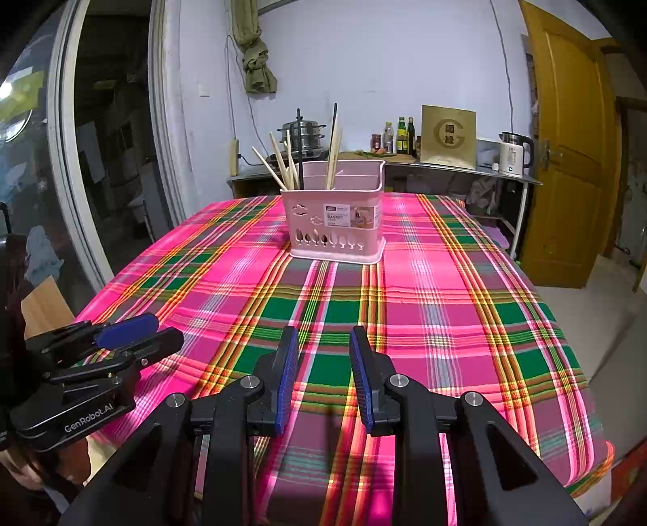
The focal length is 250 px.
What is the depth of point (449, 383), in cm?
18.2
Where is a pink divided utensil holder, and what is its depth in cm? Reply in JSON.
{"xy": [338, 223], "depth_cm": 34.8}
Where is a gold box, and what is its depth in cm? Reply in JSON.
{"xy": [448, 143], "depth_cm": 100.1}
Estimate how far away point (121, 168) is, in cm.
208.6
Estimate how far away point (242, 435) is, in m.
0.051
